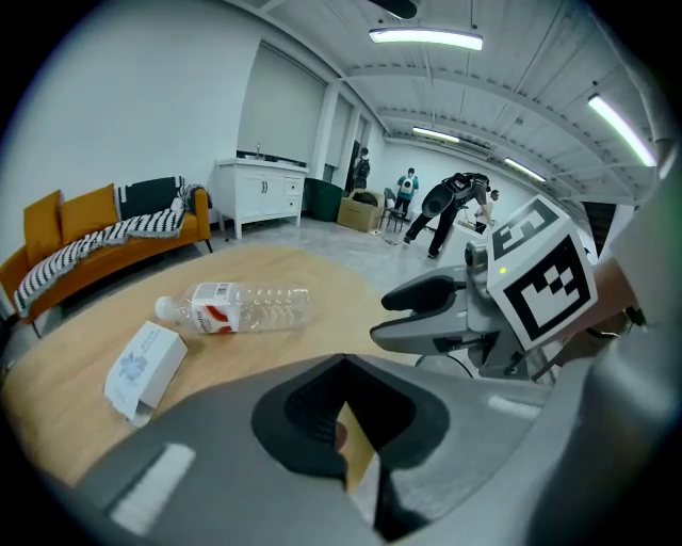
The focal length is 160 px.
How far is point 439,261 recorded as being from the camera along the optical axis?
5.847 ft

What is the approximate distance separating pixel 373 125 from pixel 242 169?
3.982m

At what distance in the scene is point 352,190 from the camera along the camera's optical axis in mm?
3701

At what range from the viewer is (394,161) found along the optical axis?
13.900 feet

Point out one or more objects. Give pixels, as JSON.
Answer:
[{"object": "box", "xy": [144, 365]}, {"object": "bottle", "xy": [239, 309]}]

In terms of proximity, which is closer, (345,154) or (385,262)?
(385,262)

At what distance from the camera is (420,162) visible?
12.995 feet

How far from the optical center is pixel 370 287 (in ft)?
1.232

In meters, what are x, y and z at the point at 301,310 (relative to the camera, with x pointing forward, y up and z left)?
(0.266, -0.061, 0.074)

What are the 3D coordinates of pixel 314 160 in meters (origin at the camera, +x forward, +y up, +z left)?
(2.581, 2.106, 0.546)

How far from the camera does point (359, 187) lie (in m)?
3.599

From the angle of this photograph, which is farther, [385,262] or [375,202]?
[375,202]

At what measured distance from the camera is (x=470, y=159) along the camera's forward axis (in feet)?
10.465

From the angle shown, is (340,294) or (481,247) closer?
(481,247)

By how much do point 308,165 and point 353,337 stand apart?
10.841 ft

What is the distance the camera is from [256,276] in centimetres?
32.0

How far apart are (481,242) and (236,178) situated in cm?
175.7

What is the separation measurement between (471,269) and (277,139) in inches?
110.74
